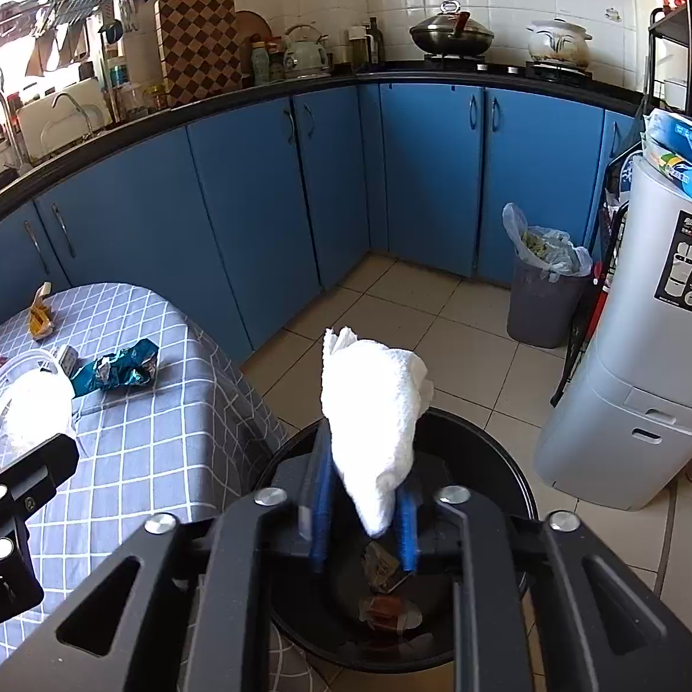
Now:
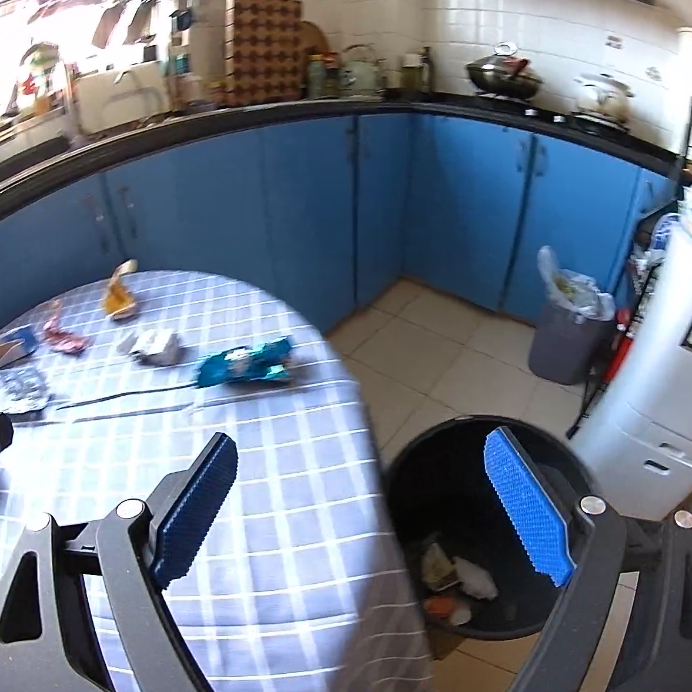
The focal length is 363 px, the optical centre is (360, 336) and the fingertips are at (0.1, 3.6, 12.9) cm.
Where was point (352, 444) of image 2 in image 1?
[186, 448]
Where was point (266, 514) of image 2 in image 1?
[109, 517]
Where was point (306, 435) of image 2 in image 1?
[153, 438]
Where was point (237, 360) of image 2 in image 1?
[101, 368]
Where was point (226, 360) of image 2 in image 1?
[94, 369]
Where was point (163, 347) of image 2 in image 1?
[60, 362]
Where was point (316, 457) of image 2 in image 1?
[156, 462]
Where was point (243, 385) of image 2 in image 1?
[113, 391]
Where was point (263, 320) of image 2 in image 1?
[145, 324]
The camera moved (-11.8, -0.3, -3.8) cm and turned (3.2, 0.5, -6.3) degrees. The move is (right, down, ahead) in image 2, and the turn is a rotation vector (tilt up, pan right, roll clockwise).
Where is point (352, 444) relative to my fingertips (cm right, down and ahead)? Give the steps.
Match in image 1: (186, 448)
Lens distortion: too large to triangulate
Estimated depth ≈ 24.6 cm
Right of the camera ≈ -0.6 cm
Down from the camera ≈ 7.6 cm
Offset = (right, down, depth) − fingertips = (-0.6, 7.6, 24.6) − (0.1, 3.6, 12.9) = (-0.7, 4.0, 11.7) cm
Would the fingertips close on that exact spot? no
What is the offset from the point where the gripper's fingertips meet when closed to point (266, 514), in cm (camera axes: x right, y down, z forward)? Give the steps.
Match in image 1: (109, 517)
Lens distortion: too large to triangulate
Estimated depth ≈ 20.2 cm
Right of the camera ≈ -5.9 cm
Down from the camera ≈ 11.2 cm
Offset = (right, down, depth) − fingertips = (-5.9, 11.2, 20.2) − (0.1, 3.6, 12.9) = (-6.0, 7.6, 7.3) cm
Would the fingertips close on that exact spot? no
